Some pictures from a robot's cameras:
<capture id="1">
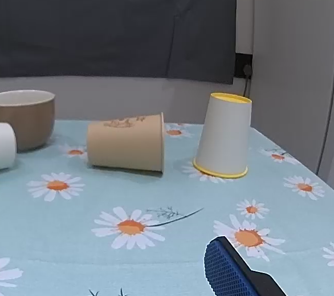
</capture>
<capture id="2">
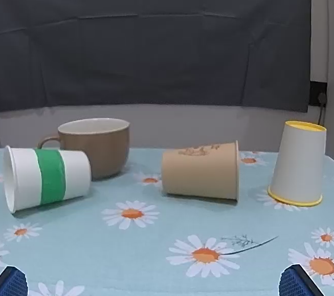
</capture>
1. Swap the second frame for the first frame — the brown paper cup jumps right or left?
left
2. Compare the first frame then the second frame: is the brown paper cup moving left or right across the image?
right
